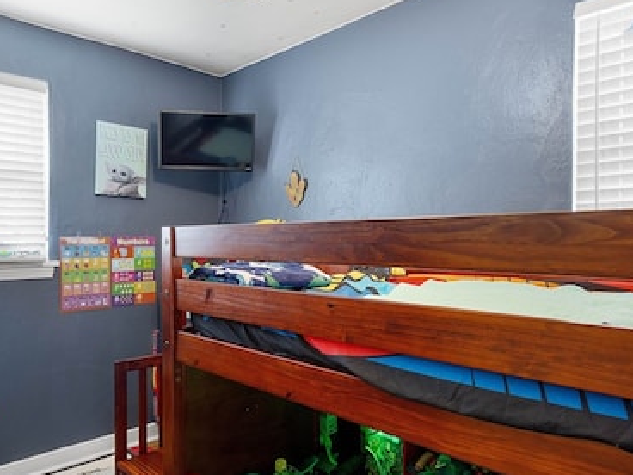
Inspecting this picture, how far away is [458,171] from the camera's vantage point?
2266mm

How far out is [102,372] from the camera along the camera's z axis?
271cm

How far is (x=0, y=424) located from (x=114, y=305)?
2.75 feet

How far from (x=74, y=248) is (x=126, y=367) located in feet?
2.91

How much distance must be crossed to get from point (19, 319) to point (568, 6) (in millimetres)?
2895

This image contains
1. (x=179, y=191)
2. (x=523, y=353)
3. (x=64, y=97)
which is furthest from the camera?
(x=179, y=191)

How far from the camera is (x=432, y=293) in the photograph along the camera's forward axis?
125 centimetres

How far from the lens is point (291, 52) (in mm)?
2934

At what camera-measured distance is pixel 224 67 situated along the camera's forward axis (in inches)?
128

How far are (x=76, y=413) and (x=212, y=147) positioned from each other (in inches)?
70.6

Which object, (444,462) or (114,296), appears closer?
(444,462)

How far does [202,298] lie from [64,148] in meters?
1.65

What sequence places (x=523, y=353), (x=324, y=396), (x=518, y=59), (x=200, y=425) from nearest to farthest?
(x=523, y=353), (x=324, y=396), (x=200, y=425), (x=518, y=59)

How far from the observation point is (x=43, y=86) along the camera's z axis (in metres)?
2.47

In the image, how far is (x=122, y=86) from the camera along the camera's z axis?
9.22ft

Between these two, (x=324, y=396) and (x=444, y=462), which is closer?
(x=324, y=396)

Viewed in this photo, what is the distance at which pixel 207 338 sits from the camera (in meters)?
1.54

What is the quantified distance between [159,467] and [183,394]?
1.67 feet

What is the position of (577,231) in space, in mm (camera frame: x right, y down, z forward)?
(394, -9, 796)

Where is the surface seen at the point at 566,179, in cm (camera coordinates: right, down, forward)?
(95, -22, 199)

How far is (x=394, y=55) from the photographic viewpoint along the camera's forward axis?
2469 millimetres

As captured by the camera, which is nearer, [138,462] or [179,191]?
[138,462]

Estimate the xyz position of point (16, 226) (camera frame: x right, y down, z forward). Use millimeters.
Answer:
(-1614, -60, 2381)
